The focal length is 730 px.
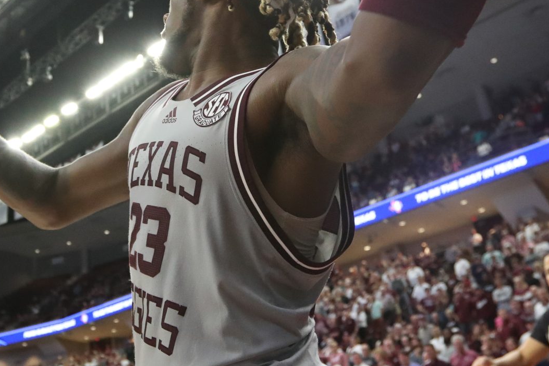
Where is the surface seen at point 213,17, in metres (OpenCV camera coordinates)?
(-0.12, -0.33, 1.44)

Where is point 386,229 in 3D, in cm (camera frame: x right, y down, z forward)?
(253, 107, 1801)

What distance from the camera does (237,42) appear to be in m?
1.42

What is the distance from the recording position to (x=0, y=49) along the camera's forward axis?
13.7m

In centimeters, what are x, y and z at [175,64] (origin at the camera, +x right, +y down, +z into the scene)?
(-21, -25, 150)

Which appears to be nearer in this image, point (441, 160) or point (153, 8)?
point (153, 8)

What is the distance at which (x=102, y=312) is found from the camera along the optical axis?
18.4m

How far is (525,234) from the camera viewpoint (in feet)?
45.7

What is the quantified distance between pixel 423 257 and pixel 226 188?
1504cm

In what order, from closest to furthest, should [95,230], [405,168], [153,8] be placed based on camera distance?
[153,8]
[405,168]
[95,230]

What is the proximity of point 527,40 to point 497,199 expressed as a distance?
3.70 meters

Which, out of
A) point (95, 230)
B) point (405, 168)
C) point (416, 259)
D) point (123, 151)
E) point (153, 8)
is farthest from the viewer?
point (95, 230)

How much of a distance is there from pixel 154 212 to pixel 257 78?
0.91ft

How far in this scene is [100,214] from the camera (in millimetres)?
21066

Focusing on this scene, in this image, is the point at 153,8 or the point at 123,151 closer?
the point at 123,151

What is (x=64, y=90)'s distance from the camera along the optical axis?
1563 centimetres

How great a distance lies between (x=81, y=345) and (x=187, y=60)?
23.3 meters

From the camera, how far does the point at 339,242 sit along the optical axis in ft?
4.00

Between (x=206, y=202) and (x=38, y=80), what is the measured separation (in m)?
13.9

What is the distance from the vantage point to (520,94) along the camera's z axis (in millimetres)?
18493

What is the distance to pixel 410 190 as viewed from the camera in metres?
15.4

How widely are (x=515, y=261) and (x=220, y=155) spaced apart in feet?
39.3

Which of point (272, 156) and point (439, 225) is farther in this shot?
point (439, 225)
